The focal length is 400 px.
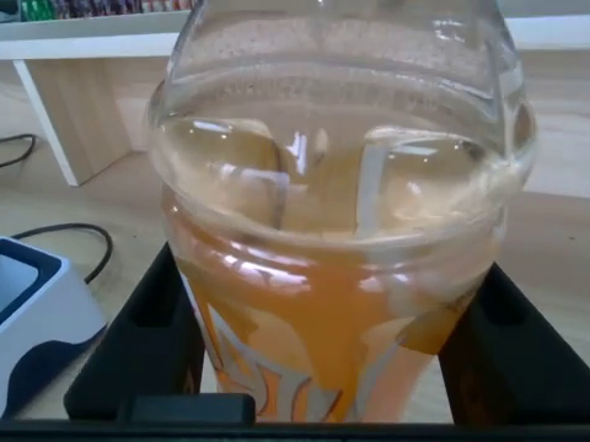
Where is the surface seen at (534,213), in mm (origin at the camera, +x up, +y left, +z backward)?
(7, -203, -346)

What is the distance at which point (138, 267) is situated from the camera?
350mm

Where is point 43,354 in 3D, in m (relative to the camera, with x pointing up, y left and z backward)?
(-0.087, 0.165, -0.259)

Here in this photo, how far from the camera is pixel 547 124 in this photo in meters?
0.328

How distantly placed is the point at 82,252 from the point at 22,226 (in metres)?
0.107

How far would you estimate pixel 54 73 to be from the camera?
449mm

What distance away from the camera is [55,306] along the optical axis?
26.1 cm

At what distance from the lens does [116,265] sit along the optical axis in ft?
1.157

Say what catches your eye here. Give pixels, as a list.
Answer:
- bottle [337, 246]

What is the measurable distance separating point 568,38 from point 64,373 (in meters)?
0.377

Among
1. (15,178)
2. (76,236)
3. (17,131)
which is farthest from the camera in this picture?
(17,131)

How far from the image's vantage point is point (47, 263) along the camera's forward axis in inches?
10.53

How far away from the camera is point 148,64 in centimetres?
48.4

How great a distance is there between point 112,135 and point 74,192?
10.6cm

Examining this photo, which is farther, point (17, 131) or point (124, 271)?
point (17, 131)

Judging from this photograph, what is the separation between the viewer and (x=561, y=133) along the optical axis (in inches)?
12.90

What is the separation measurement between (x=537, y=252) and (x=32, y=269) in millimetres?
366

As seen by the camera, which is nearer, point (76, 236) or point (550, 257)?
point (550, 257)
